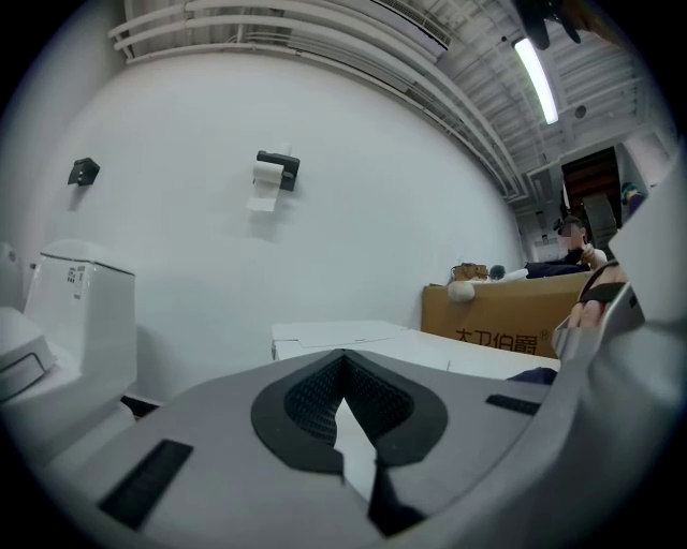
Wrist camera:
From the viewpoint of this photo, pixel (337, 337) is 36.1 cm away.
From the viewpoint of this photo, pixel (402, 411) is 5.6 cm away.
From the viewpoint of this photo, pixel (417, 241) is 88.0 cm away.
From the viewpoint of this photo, pixel (380, 396) is 6.8 cm away.
From the viewpoint of this photo, pixel (423, 311) is 82.0 cm away.
From the viewpoint of this photo, pixel (442, 361) is 23.7 cm away.
